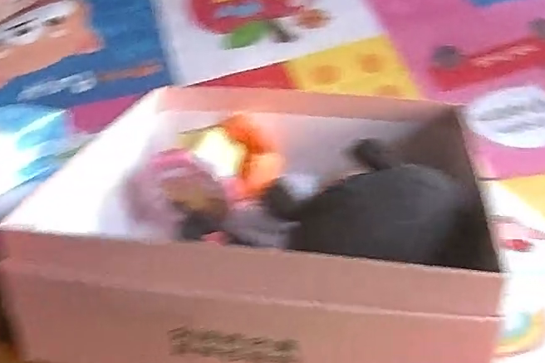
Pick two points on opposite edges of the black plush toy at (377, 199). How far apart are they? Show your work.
Real size: about 8.5 cm
Endpoints: (269, 188), (470, 210)
Size in the image = sqrt((470 - 269)^2 + (210 - 188)^2) = 202 px
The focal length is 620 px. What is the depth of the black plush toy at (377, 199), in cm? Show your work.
Distance from the camera = focal length * real size / size in the image = 620 * 8.5 / 202 = 26.1 cm
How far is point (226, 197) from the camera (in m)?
0.328
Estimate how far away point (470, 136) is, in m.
0.314
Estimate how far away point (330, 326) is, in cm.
21.8
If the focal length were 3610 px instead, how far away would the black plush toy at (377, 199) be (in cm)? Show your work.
Distance from the camera = focal length * real size / size in the image = 3610 * 8.5 / 202 = 151.9 cm
